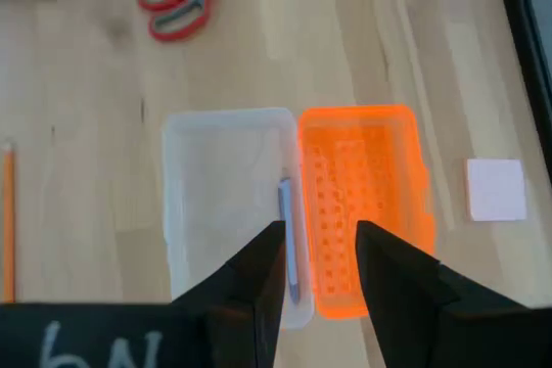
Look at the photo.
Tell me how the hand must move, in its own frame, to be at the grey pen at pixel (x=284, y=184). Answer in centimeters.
left 1.1 cm, down 6.9 cm, forward 23.7 cm
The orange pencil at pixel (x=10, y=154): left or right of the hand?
left
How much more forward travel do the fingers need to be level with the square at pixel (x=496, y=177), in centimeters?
~29.1 cm
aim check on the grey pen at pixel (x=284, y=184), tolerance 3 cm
no
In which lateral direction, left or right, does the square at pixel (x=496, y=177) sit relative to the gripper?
right
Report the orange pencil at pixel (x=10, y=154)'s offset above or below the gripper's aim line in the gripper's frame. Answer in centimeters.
down 3.1 cm
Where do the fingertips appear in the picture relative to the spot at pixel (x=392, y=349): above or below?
above
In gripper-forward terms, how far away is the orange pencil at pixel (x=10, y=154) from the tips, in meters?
~0.219 m
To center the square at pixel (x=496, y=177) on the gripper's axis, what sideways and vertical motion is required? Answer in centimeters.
right 25.2 cm, down 8.0 cm
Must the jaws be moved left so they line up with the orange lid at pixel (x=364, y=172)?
no
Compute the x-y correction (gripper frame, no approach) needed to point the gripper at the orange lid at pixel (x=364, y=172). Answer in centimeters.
right 8.0 cm, down 6.5 cm
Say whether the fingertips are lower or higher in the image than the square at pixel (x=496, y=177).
lower
